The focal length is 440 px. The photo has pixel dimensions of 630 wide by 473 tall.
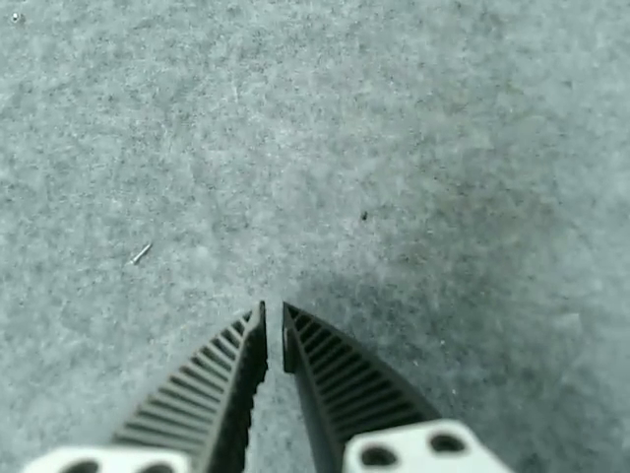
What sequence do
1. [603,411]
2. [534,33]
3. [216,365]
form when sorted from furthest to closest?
[534,33], [603,411], [216,365]

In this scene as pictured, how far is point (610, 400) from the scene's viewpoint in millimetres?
124

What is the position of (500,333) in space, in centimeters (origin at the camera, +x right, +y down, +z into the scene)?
(5.5, 2.9, 13.0)

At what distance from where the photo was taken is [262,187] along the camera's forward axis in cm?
14.6

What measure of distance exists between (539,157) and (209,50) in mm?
116

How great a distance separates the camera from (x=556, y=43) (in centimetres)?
14.5

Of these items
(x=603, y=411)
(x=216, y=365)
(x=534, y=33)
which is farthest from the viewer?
(x=534, y=33)

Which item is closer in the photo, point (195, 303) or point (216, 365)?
point (216, 365)

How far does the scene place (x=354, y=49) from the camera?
0.497ft

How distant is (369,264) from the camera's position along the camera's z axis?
0.452ft

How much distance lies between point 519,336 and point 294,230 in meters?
0.074

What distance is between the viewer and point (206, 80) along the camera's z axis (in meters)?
0.155

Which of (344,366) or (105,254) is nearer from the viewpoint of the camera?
(344,366)

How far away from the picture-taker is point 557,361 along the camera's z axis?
12.7cm

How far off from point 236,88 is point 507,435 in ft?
0.447

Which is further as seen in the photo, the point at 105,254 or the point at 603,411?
the point at 105,254

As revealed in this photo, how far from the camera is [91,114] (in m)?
0.157

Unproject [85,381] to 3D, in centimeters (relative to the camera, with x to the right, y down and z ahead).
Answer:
(-7.1, 4.6, 14.0)

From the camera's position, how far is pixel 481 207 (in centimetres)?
13.8

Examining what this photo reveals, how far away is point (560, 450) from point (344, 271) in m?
0.077

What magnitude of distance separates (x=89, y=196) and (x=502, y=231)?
0.135 metres

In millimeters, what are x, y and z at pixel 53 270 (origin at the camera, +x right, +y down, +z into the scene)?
(-86, 12, 148)
